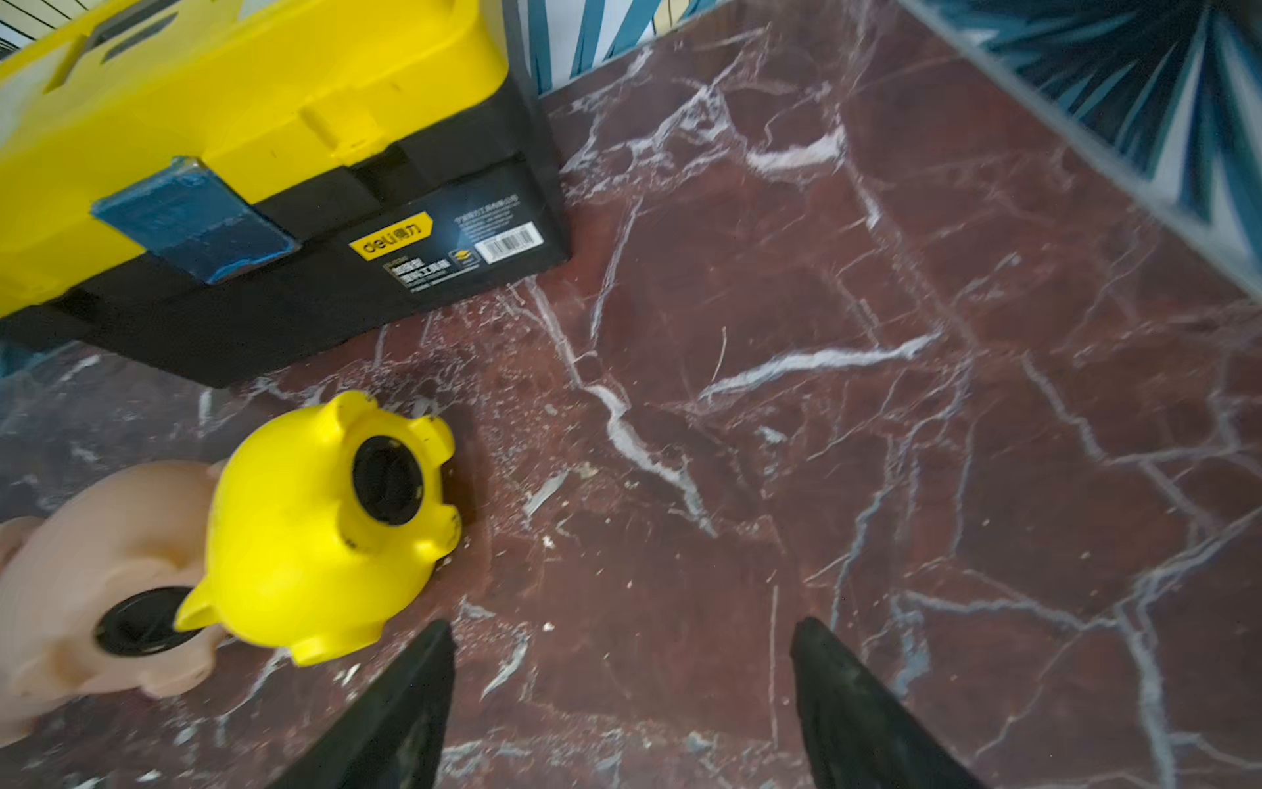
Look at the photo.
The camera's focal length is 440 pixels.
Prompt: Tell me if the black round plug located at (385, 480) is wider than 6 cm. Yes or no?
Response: no

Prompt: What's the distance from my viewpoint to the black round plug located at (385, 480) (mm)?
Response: 227 mm

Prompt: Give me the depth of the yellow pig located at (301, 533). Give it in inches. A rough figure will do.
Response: 8 in

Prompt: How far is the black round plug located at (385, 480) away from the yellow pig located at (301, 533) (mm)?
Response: 42 mm

